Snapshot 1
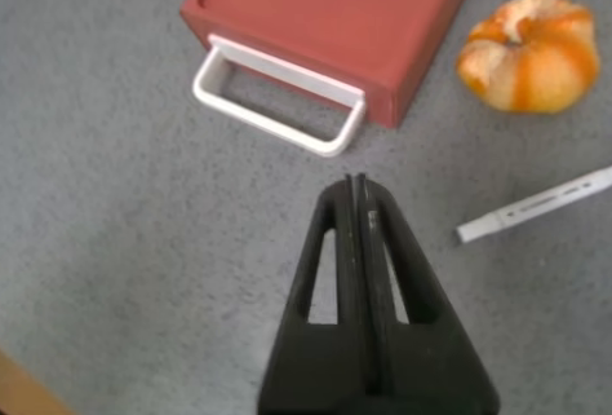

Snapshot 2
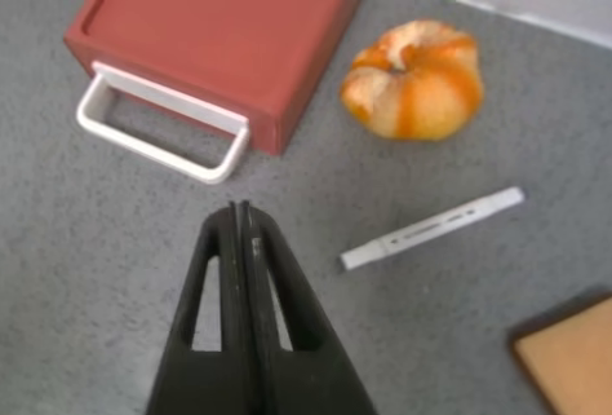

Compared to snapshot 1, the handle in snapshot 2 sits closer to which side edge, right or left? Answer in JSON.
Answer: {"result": "left"}
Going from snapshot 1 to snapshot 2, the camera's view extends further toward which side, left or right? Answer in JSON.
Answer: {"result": "right"}
